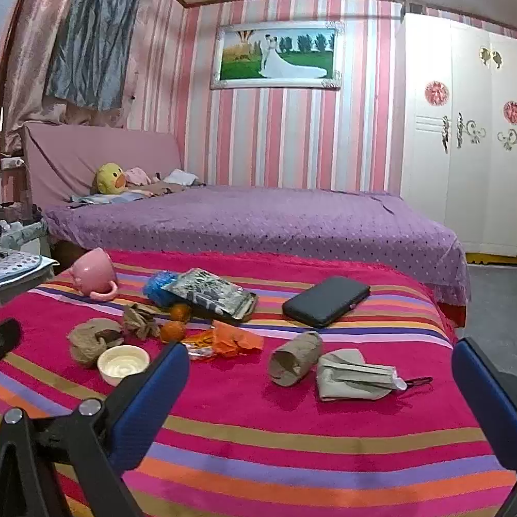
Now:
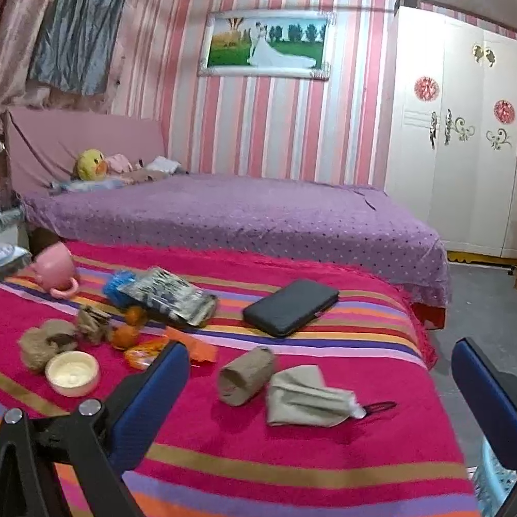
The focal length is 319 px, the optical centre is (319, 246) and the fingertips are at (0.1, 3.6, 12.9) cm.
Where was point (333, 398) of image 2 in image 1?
[378, 373]
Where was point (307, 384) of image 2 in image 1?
[353, 362]
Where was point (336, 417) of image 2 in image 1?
[381, 390]
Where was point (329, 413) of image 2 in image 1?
[375, 387]
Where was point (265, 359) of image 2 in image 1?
[313, 343]
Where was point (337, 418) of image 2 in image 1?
[382, 391]
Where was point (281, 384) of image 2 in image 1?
[330, 364]
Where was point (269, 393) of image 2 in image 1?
[318, 372]
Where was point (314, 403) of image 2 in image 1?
[362, 378]
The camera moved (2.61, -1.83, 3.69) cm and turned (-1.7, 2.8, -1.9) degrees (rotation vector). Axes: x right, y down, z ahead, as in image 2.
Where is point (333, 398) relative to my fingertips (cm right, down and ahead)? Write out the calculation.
Same point in image 1: (378, 373)
Lens distortion: too large to triangulate
Depth ≈ 26.0 cm
Right of the camera ≈ 1.3 cm
Down from the camera ≈ 13.5 cm
From the fingertips = (right, down, depth) - fingertips = (1.3, 13.5, 26.0) - (0.1, 3.6, 12.9) = (1.2, 9.9, 13.1) cm
Between the fingers? no
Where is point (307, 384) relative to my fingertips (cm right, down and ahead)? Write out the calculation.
Same point in image 1: (353, 362)
Lens distortion: too large to triangulate
Depth ≈ 28.2 cm
Right of the camera ≈ -1.1 cm
Down from the camera ≈ 13.0 cm
From the fingertips = (right, down, depth) - fingertips = (-1.1, 13.0, 28.2) - (0.1, 3.6, 12.9) = (-1.2, 9.4, 15.3) cm
Between the fingers? no
